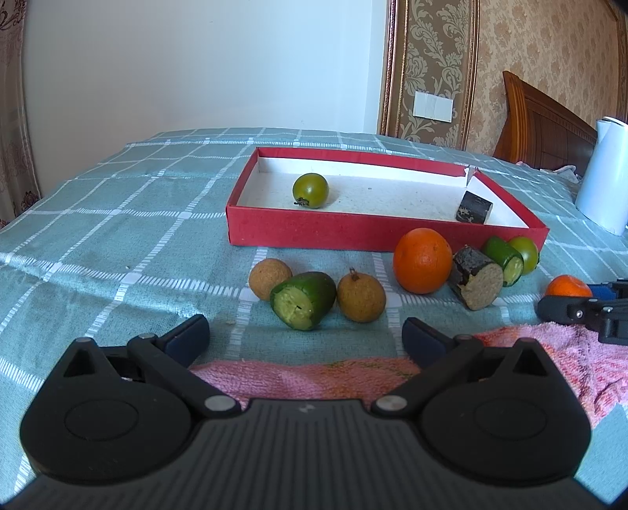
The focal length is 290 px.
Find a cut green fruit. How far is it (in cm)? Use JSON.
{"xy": [303, 300], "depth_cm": 14.5}
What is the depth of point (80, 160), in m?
0.736
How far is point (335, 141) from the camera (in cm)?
56.9
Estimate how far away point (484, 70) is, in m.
0.855
